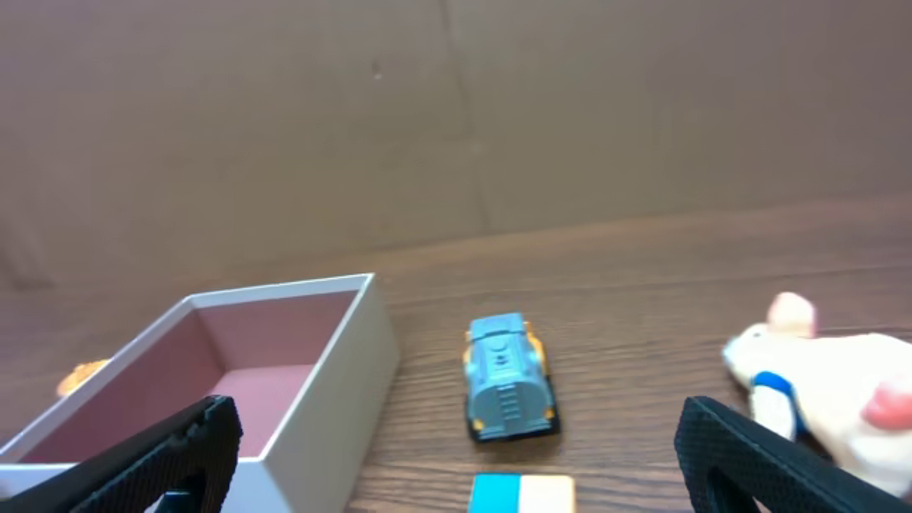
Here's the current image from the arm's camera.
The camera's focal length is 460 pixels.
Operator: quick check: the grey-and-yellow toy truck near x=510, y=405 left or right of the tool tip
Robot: Right.
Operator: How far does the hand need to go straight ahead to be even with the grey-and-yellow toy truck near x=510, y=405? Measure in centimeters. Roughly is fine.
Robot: Roughly 15 cm.
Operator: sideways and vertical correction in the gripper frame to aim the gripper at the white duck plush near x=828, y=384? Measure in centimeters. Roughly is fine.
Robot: Right by 20 cm, down by 9 cm.
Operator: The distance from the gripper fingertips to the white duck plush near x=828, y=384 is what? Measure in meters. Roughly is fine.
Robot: Roughly 0.25 m.
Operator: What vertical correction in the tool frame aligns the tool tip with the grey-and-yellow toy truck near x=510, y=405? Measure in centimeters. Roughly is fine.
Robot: Down by 13 cm.
